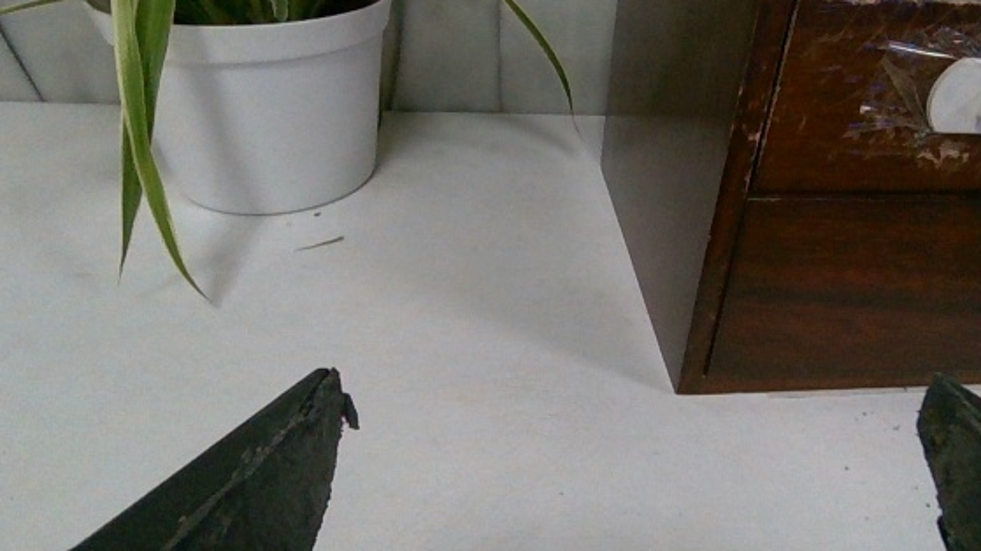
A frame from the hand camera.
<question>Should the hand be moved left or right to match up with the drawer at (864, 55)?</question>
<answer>right</answer>
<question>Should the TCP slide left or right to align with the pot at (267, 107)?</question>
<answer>left</answer>
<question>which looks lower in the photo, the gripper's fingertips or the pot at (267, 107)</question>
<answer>the gripper's fingertips</answer>
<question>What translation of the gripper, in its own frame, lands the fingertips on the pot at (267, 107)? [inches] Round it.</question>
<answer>left 7 inches, down 2 inches, forward 13 inches</answer>
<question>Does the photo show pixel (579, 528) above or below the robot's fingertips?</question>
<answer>below</answer>
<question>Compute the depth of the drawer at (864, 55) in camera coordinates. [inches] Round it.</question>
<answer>approx. 10 inches</answer>
